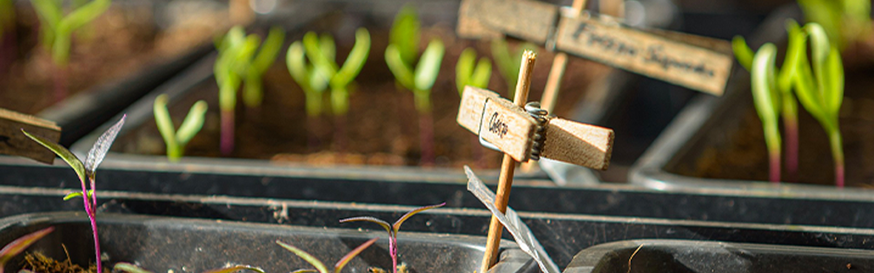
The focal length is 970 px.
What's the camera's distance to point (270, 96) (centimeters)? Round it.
37 centimetres
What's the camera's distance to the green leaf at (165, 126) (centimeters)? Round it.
25 centimetres
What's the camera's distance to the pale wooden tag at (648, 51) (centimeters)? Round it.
24 centimetres
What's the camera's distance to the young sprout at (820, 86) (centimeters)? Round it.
23 centimetres
